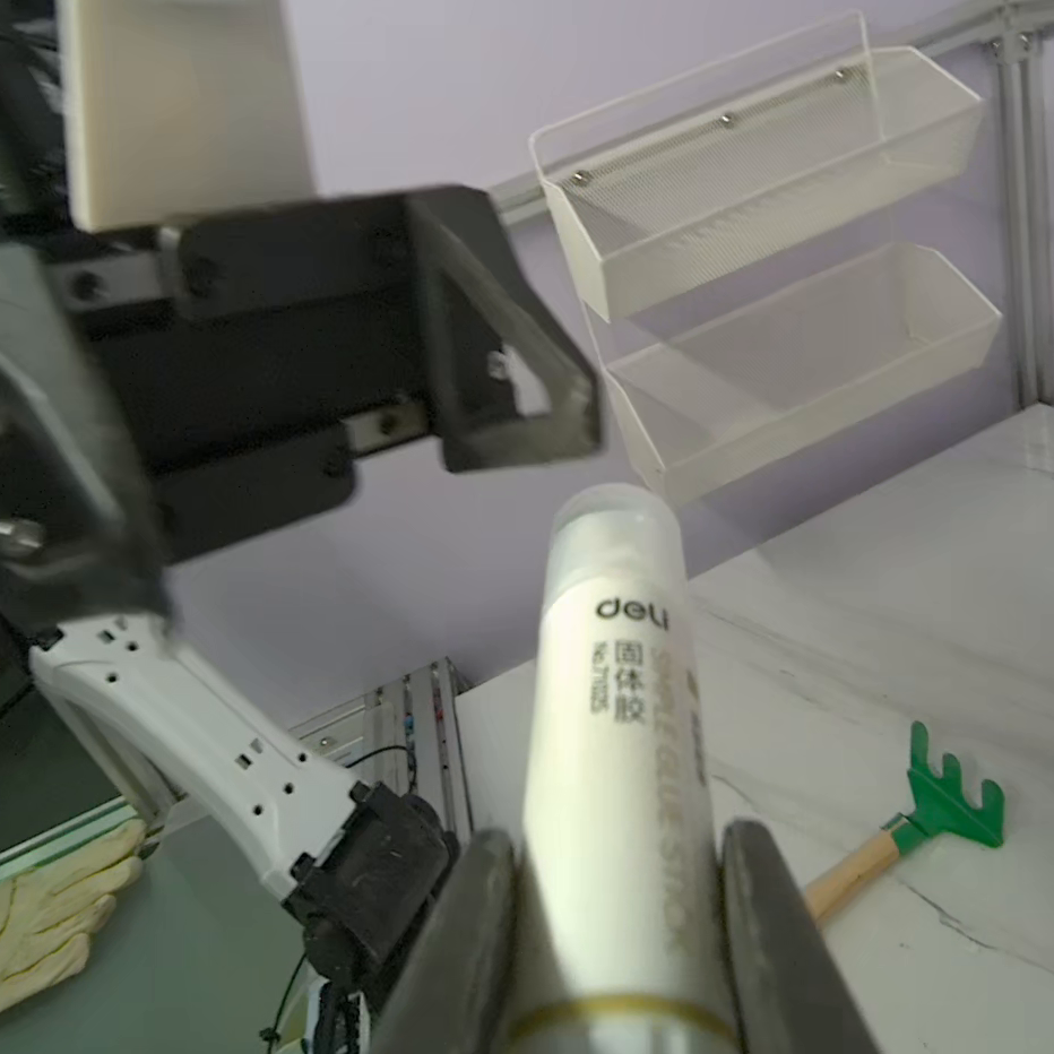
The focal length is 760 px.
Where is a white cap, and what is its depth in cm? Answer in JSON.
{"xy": [614, 532], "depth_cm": 13.3}
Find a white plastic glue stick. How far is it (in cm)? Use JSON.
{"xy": [621, 1018], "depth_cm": 6.8}
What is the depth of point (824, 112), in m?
0.69
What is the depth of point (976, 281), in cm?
83.2
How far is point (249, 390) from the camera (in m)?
0.18
